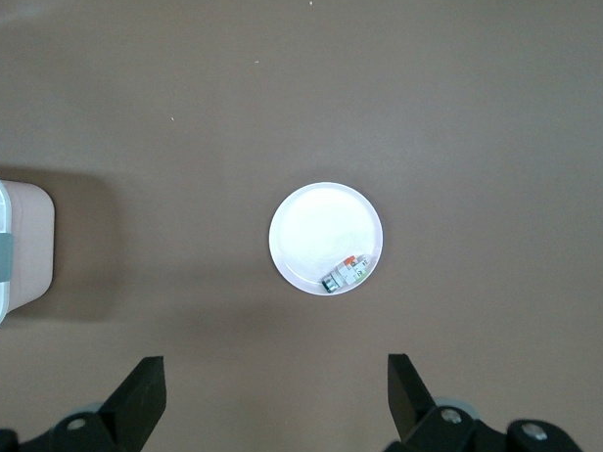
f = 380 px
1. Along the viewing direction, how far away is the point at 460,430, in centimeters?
9.8 cm.
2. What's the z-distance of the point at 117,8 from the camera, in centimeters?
61.9 cm.
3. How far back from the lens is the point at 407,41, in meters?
0.610 m.
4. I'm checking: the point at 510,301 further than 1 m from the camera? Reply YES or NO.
NO.
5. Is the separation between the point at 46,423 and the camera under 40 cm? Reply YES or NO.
NO.
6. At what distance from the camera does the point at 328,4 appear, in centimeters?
60.9 cm.
